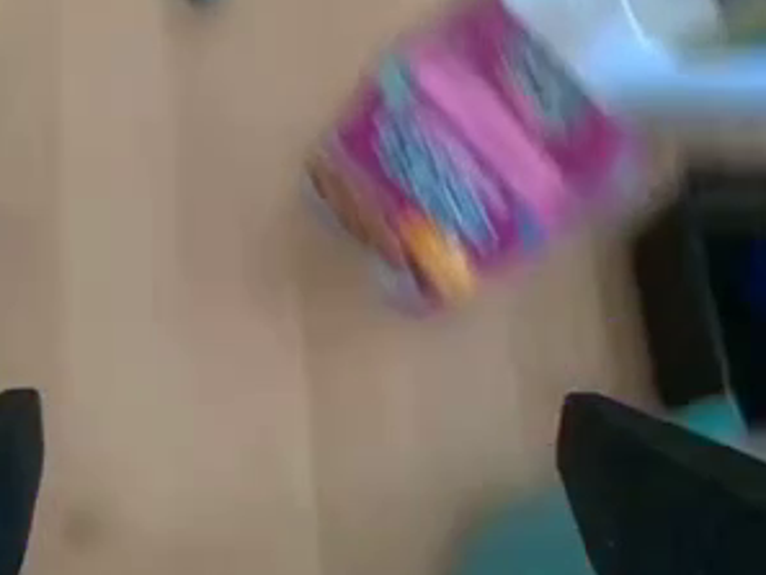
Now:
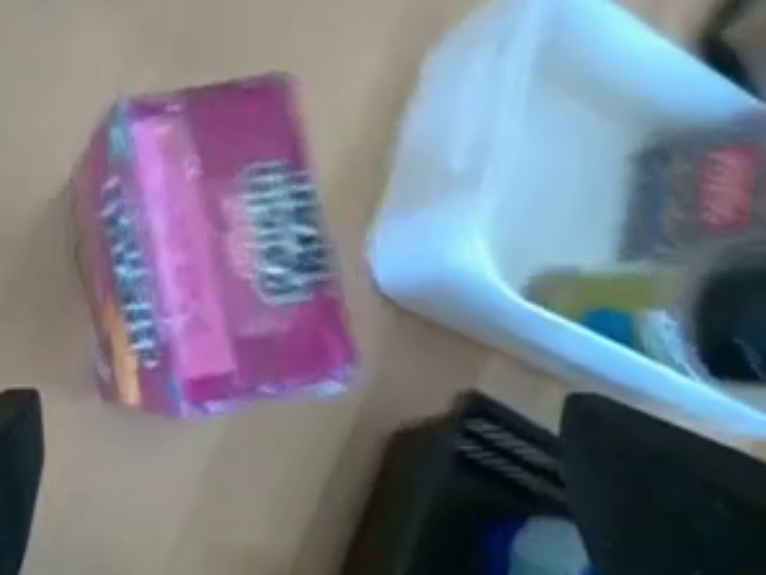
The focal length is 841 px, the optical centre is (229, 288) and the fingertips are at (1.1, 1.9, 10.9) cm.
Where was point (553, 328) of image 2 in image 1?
[725, 68]
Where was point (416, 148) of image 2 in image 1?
[529, 8]
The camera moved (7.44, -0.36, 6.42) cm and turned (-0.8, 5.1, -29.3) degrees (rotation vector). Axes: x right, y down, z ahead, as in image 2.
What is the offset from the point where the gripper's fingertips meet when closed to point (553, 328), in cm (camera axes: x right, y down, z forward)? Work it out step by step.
In image 1: (725, 68)
Lens distortion: small
Without the rotation = (725, 68) rotated by (0.8, -5.1, 29.3) degrees = (676, 307)
Disparity in x = 676 - 553 = 123 px
Pixels from centre = 676 - 229 = 447 px
Depth = (focal length × move right - pixels from centre × move ahead) / disparity = (841 × 7.44 - 447 × 6.42) / 123 = (6257.04 - 2869.74) / 123 = 3387.3 / 123 = 27.5 cm
Right of the camera = (x - centre x) × depth / focal length = (553 - 229) × 27.5 / 841 = 10.6 cm
Down from the camera = (y - centre y) × depth / focal length = (328 - 288) × 27.5 / 841 = 1.3 cm
From the fingertips = (right, down, depth) - fingertips = (10.6, 1.3, 27.5) - (1.1, 1.9, 10.9) = (9.5, -0.6, 16.6) cm
Would closing now pinch that exact spot? no
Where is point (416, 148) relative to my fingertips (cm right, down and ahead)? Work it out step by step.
In image 1: (529, 8)
Lens distortion: small
Without the rotation = (529, 8) rotated by (0.8, -5.1, 29.3) degrees = (548, 164)
Disparity in x = 548 - 416 = 132 px
Pixels from centre = 548 - 229 = 319 px
Depth = (focal length × move right - pixels from centre × move ahead) / disparity = (841 × 7.44 - 319 × 6.42) / 132 = (6257.04 - 2047.98) / 132 = 4209.06 / 132 = 31.9 cm
Right of the camera = (x - centre x) × depth / focal length = (416 - 229) × 31.9 / 841 = 7.1 cm
Down from the camera = (y - centre y) × depth / focal length = (148 - 288) × 31.9 / 841 = -5.3 cm
From the fingertips = (right, down, depth) - fingertips = (7.1, -5.3, 31.9) - (1.1, 1.9, 10.9) = (6.0, -7.2, 21.0) cm
Would closing now pinch that exact spot? no
